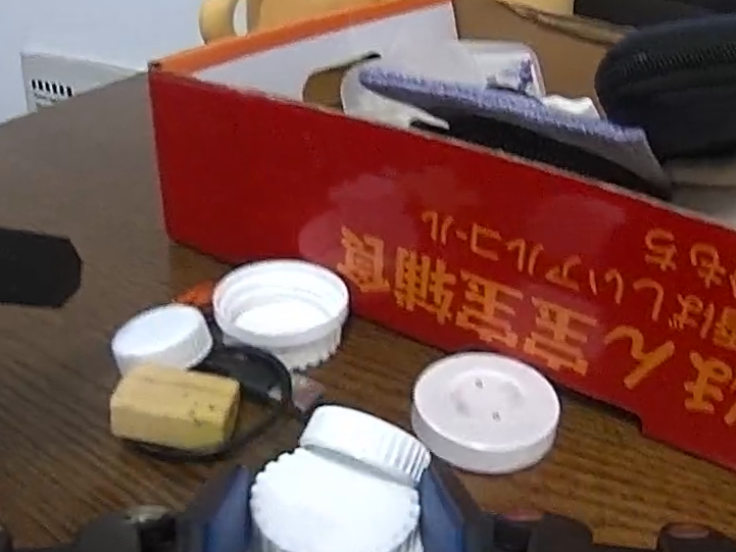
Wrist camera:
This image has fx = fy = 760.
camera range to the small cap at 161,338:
21.4 centimeters.
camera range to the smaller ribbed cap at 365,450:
13.7 centimeters.
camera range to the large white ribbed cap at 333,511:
13.0 centimeters.
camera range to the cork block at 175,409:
19.2 centimeters.
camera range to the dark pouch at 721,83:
17.8 centimeters.
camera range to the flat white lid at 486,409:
19.9 centimeters.
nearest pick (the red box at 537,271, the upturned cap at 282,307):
The red box.
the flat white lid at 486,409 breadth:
4.0 centimeters.
